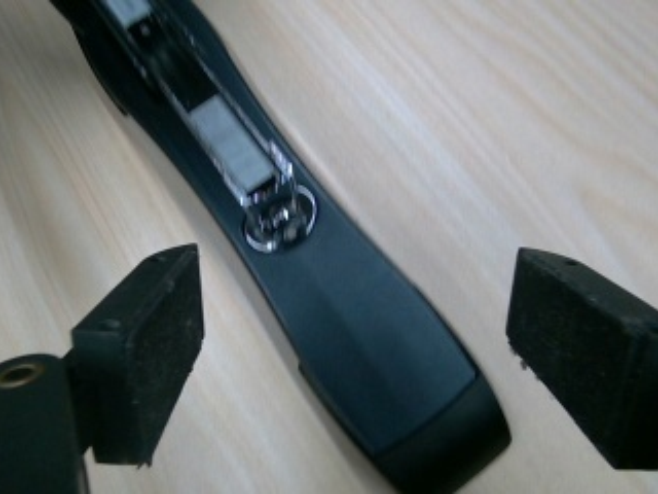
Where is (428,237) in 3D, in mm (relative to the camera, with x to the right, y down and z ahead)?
(38, -4, 173)

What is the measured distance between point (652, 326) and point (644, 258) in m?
0.122

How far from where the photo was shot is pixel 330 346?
0.149 meters

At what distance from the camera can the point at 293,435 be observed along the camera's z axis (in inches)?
6.13

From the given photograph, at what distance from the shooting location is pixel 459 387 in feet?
0.473

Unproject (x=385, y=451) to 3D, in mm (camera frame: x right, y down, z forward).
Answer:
(18, 64, 140)

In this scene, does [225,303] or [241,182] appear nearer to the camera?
[241,182]

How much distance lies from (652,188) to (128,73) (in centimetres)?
21.2

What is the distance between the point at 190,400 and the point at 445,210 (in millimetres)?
119

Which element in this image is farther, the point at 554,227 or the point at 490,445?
the point at 554,227

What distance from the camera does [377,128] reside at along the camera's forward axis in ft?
0.611

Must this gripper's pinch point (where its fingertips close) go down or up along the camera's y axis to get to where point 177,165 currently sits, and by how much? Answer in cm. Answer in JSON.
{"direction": "up", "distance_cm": 3.8}

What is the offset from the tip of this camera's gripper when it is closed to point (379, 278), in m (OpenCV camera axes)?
(0.012, 0.004, 0.042)

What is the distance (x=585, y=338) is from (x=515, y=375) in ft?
0.291

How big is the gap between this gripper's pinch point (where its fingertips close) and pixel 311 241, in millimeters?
48

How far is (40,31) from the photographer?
0.677 ft

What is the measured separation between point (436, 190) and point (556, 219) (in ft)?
0.152

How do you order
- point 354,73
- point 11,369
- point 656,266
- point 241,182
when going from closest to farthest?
point 11,369 < point 241,182 < point 656,266 < point 354,73

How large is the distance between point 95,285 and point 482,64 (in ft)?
0.603

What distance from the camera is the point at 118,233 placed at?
179mm

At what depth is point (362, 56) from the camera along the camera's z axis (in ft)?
0.641

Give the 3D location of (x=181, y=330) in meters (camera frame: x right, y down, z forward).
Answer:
(-0.028, 0.016, 0.085)

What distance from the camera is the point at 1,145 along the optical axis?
19.2 cm

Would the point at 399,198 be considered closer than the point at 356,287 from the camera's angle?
No

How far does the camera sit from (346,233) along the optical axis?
0.158 meters

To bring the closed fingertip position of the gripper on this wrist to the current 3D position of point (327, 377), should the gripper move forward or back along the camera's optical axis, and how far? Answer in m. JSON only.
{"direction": "forward", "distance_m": 0.034}

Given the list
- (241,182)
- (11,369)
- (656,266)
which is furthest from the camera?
(656,266)
